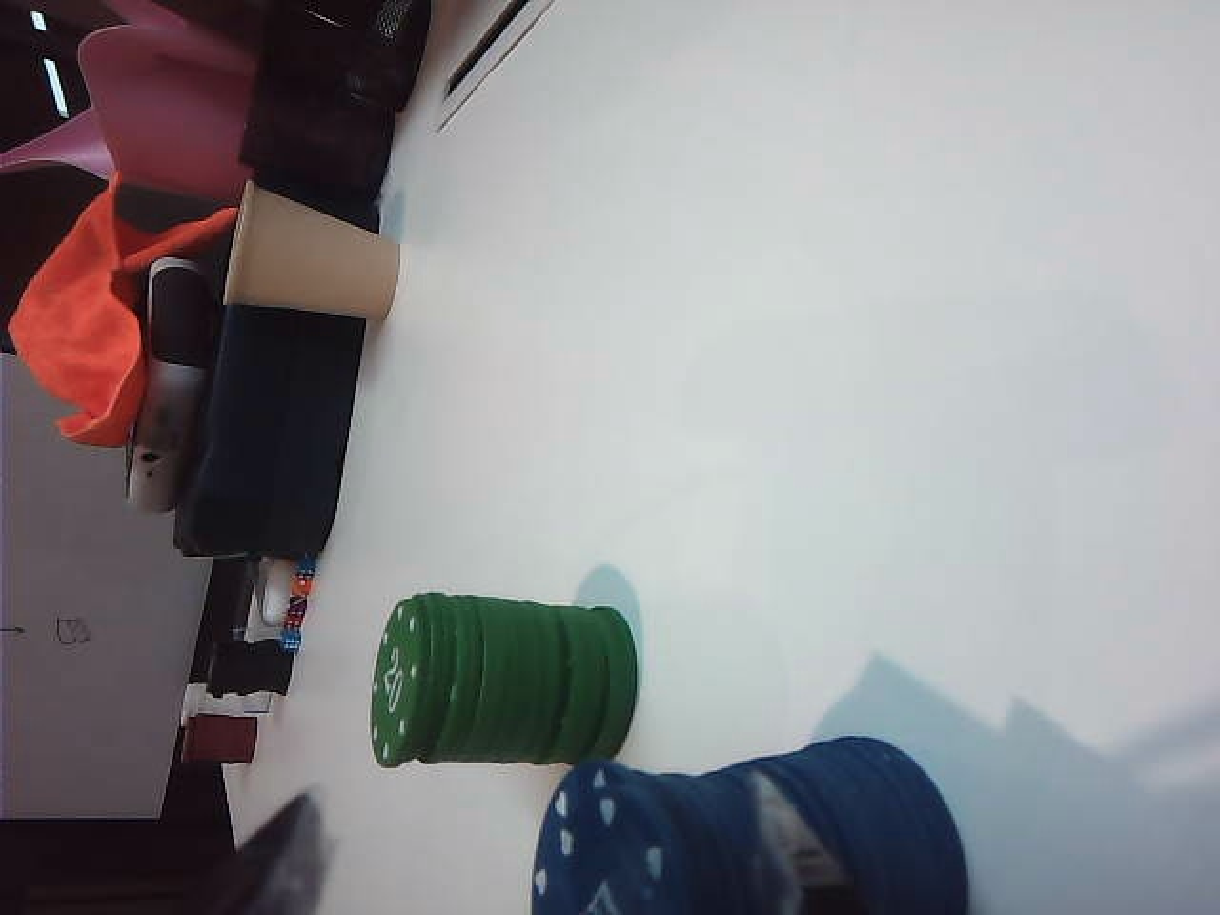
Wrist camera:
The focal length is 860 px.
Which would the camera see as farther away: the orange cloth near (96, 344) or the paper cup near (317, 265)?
orange cloth
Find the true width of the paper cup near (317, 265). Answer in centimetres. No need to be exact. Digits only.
6
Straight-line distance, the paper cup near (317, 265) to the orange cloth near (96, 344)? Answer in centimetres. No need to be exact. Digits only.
20
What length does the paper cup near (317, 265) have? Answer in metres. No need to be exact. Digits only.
0.09
